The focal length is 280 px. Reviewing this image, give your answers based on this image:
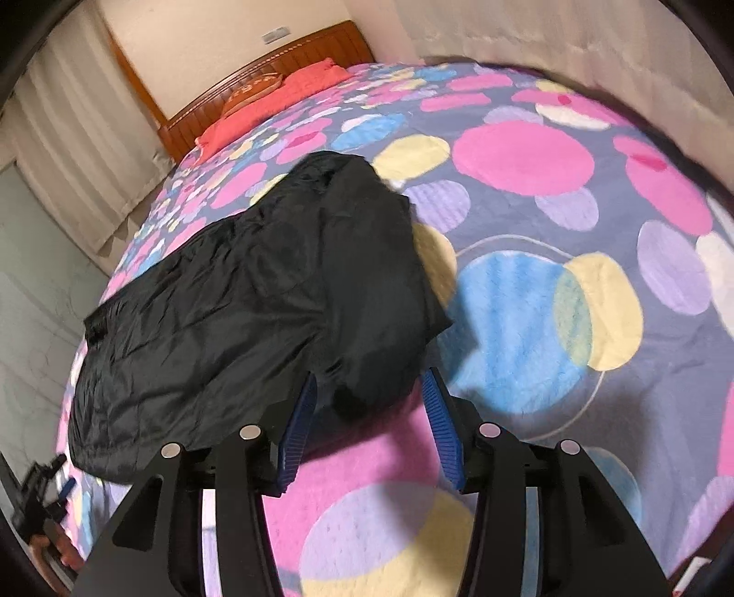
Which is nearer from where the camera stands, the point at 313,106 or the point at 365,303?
the point at 365,303

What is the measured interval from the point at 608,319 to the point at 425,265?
0.469ft

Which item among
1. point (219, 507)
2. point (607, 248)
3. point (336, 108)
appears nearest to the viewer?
point (219, 507)

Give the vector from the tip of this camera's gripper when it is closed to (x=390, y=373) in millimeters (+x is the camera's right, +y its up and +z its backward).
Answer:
(8, 5, -5)

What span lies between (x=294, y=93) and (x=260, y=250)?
1323 millimetres

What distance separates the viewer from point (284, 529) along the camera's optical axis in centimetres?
13.2

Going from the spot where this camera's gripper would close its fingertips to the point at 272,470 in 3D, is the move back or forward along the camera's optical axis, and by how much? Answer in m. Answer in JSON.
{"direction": "back", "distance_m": 0.069}

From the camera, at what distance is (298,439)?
8.0 cm

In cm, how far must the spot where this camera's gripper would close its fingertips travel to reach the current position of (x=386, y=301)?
4.3

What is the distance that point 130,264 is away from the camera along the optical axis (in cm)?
66.3

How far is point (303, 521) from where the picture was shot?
0.133 meters

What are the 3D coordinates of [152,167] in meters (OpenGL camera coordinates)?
(-1.549, 0.997, -1.371)

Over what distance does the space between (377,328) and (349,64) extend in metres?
1.915

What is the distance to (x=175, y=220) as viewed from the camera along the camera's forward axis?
0.651 m

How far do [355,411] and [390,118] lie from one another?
0.498 m

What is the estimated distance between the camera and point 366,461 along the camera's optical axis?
0.146 metres

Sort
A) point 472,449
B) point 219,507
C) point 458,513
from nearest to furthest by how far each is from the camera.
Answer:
point 219,507
point 472,449
point 458,513

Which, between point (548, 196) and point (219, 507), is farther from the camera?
point (548, 196)

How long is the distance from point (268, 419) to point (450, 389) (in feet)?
0.372

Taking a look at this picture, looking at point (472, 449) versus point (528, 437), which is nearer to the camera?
point (472, 449)

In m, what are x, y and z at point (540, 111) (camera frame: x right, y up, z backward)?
(0.253, 0.293, -0.288)

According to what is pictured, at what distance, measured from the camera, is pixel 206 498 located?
0.146m

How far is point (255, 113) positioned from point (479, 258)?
4.707ft

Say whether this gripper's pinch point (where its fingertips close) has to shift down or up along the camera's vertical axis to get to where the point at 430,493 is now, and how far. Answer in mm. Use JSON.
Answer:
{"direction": "down", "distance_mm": 62}

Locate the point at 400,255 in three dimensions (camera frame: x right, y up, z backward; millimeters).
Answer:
(17, 30, -160)

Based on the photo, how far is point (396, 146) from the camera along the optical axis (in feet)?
1.130

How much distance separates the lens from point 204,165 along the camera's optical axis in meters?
1.065
